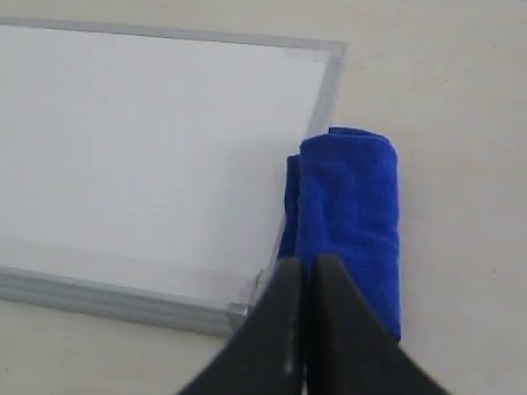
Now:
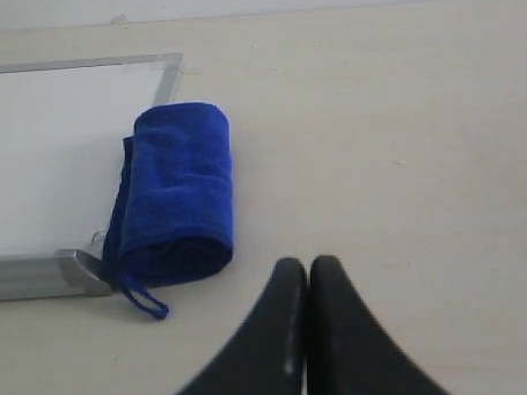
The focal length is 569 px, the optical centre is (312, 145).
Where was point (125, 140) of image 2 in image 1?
[289, 159]
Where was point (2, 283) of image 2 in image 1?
[174, 315]
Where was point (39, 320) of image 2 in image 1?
[205, 360]
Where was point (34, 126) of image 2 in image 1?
[198, 114]
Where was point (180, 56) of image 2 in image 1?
[344, 46]
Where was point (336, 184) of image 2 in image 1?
[510, 259]
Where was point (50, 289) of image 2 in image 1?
[216, 329]
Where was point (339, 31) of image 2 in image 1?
[524, 36]
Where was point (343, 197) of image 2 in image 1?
[517, 279]
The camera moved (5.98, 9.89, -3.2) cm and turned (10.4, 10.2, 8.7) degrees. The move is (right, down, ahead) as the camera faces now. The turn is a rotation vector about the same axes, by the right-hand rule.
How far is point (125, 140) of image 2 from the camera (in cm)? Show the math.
In image 1: (289, 159)
Lens distortion: small
Corrected for the turn = (289, 159) rotated by (-10.4, -10.2, -8.7) degrees = (195, 277)
Parallax in y = 277 - 140 = 137 px
Pixels from centre = 277 - 145 = 132 px
Depth = (focal length × move down - pixels from centre × move ahead) / parallax = (569 × 9.89 - 132 × (-3.2)) / 137 = (5627.41 - (-422.4)) / 137 = 6049.81 / 137 = 44.2 cm
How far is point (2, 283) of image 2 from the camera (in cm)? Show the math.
In image 1: (174, 315)
Lens distortion: small
Corrected for the turn = (174, 315) rotated by (-10.4, -10.2, -8.7) degrees = (85, 481)
Parallax in y = 481 - 283 = 198 px
Pixels from centre = 481 - 145 = 336 px
Depth = (focal length × move down - pixels from centre × move ahead) / parallax = (569 × 9.89 - 336 × (-3.2)) / 198 = (5627.41 - (-1075.2)) / 198 = 6702.61 / 198 = 33.9 cm
